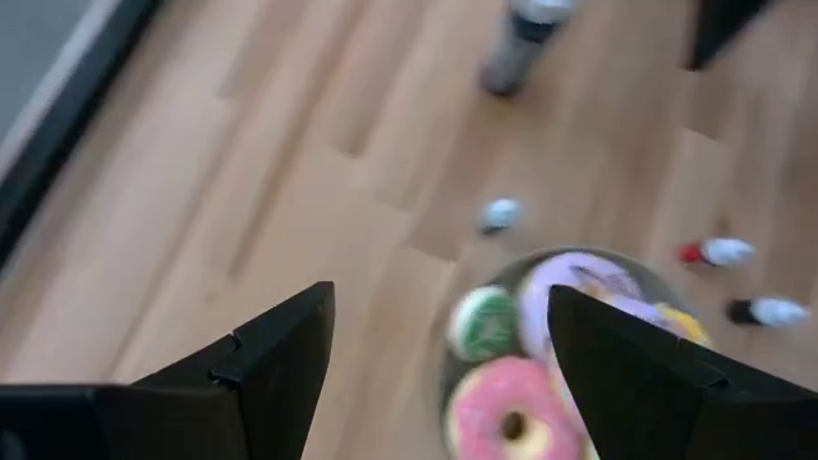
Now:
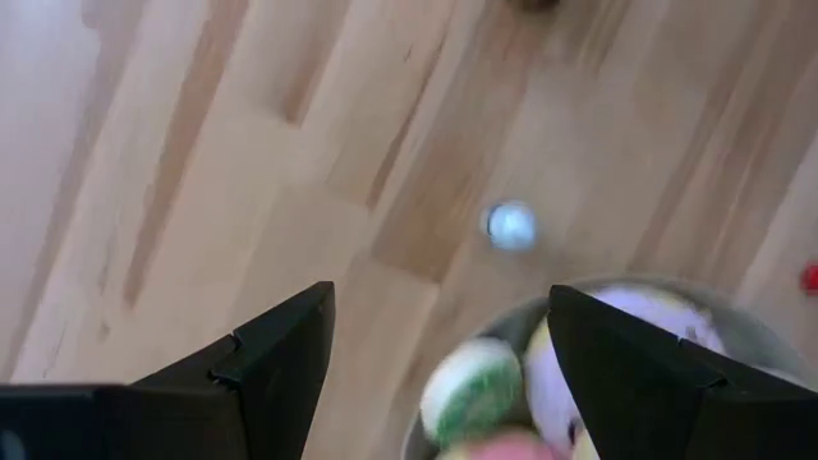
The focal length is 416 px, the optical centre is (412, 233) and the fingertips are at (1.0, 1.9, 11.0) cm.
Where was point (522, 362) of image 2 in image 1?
[514, 300]
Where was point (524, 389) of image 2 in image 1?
[516, 322]
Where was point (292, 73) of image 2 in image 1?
[355, 129]
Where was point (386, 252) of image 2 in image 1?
[418, 239]
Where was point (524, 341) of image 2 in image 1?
[514, 284]
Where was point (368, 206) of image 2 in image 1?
[405, 210]
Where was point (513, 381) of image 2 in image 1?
[509, 313]
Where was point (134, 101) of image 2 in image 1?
[248, 144]
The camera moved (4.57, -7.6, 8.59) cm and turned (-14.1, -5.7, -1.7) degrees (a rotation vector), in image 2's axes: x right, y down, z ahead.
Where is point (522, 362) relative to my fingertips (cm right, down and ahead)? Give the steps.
Match in image 1: (514, 300)
Lens distortion: small
Without the rotation = (514, 300) rotated by (14.1, 5.7, 1.7) degrees = (557, 201)
Parallax in y = 201 - 362 = -161 px
Pixels from centre = 201 - 233 = -32 px
Depth = (focal length * move down - pixels from centre * move ahead) / parallax = (416 * (-7.6) - (-32) * 8.59) / (-161) = (-3161.6 - (-274.88)) / (-161) = -2886.72 / (-161) = 17.9 cm
Right of the camera = (x - centre x) * depth / focal length = (522 - 412) * 17.9 / 416 = 4.7 cm
Down from the camera = (y - centre y) * depth / focal length = (362 - 233) * 17.9 / 416 = 5.6 cm
From the fingertips = (right, down, depth) - fingertips = (4.7, 5.6, 17.9) - (1.0, 1.9, 11.0) = (3.7, 3.7, 6.9) cm
If I closed now, would that point be between the fingertips? no
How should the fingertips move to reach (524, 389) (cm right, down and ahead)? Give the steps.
Match in image 1: (516, 322)
Lens distortion: small
Without the rotation = (516, 322) rotated by (14.1, 5.7, 1.7) degrees = (557, 223)
Parallax in y = 223 - 389 = -166 px
Pixels from centre = 223 - 233 = -10 px
Depth = (focal length * move down - pixels from centre * move ahead) / parallax = (416 * (-7.6) - (-10) * 8.59) / (-166) = (-3161.6 - (-85.9)) / (-166) = -3075.7 / (-166) = 18.5 cm
Right of the camera = (x - centre x) * depth / focal length = (524 - 412) * 18.5 / 416 = 5.0 cm
Down from the camera = (y - centre y) * depth / focal length = (389 - 233) * 18.5 / 416 = 6.9 cm
From the fingertips = (right, down, depth) - fingertips = (5.0, 6.9, 18.5) - (1.0, 1.9, 11.0) = (4.0, 5.0, 7.5) cm
If I closed now, would that point be between the fingertips? no
